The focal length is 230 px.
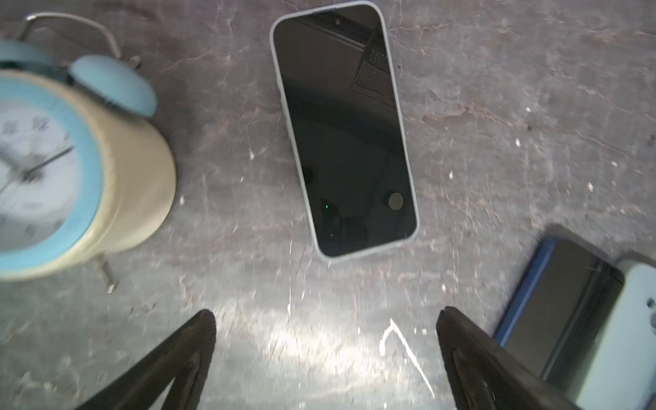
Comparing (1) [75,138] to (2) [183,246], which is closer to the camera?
(1) [75,138]

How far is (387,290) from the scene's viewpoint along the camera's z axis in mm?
169

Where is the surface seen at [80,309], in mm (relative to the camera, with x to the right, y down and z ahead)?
(-160, 70, 149)

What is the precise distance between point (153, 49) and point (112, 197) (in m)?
0.10

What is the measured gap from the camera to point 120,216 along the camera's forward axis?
108 mm

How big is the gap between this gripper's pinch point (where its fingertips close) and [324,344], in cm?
8.9

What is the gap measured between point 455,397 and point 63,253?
168 mm

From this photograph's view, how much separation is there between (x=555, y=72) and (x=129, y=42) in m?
0.30

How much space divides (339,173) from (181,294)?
13.1 cm

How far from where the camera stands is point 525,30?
0.559 ft

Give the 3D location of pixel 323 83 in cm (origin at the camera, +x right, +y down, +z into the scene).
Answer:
(-0.3, -6.7, 14.7)

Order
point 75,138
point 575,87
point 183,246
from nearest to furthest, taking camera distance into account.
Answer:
point 75,138 → point 183,246 → point 575,87

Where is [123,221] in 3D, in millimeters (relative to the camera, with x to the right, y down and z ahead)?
(-100, 12, 112)

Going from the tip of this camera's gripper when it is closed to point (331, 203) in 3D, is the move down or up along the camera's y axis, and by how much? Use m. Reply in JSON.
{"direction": "up", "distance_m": 0.045}

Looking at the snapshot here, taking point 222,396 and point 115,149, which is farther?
point 222,396

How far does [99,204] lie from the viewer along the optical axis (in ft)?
0.33

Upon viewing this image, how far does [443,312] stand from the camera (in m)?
0.10

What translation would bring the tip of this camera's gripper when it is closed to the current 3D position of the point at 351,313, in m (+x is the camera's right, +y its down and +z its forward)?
(0.018, 0.030, 0.073)

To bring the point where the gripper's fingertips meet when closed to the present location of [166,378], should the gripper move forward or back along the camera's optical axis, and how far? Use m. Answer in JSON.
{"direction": "back", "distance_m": 0.027}

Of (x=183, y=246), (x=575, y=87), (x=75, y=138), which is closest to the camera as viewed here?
(x=75, y=138)

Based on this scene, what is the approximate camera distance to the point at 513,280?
0.590ft

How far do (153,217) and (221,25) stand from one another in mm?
120

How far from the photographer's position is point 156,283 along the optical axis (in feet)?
0.50

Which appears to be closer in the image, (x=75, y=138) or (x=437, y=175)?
(x=75, y=138)

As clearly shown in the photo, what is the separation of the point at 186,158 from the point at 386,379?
0.21 m

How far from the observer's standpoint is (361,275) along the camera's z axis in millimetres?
167

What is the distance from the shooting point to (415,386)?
17.6 cm
